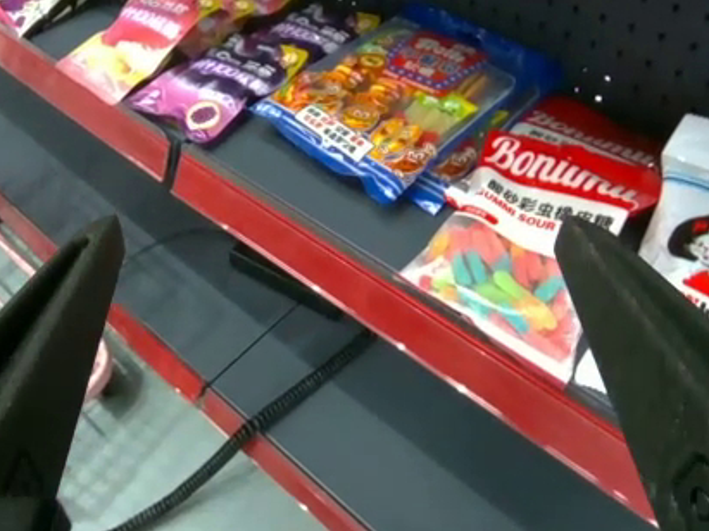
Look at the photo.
Input: Which is at less depth: the surface at 211,487 or the surface at 135,178? Format: JSON
Output: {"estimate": "surface at 211,487"}
Input: Which is at less depth: the surface at 245,64 or the surface at 371,7? Format: JSON
Output: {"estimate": "surface at 245,64"}
Input: Which is at less depth: the surface at 68,169 or the surface at 226,504? Format: JSON
Output: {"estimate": "surface at 226,504"}
Input: Depth estimate for the surface at 359,387, please. Measure in m. Format: JSON
Output: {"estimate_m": 0.810}
Input: If I drew a straight line from the surface at 371,7 to the surface at 245,64, how long would it be in m? Format: JSON
Output: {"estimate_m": 0.178}
